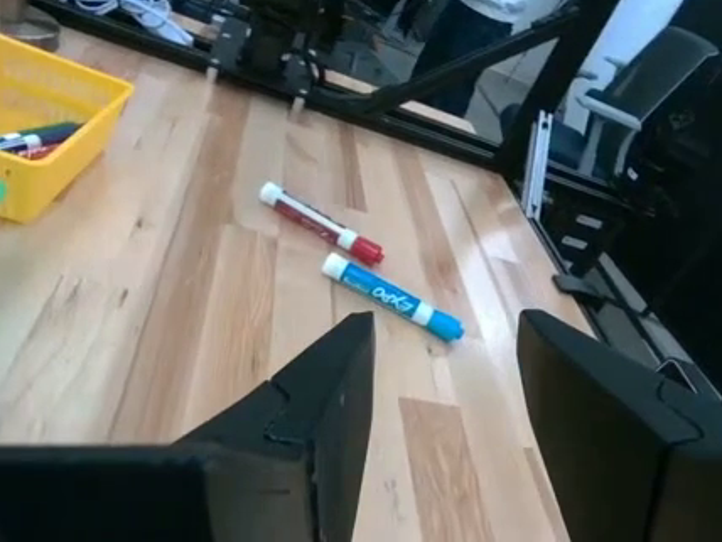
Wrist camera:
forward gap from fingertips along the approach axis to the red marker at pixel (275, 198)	0.366m.
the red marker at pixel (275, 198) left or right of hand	Left.
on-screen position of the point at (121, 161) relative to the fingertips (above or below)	Above.
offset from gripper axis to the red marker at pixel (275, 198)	0.122m to the left, 0.071m down.
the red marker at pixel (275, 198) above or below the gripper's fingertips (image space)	Above.
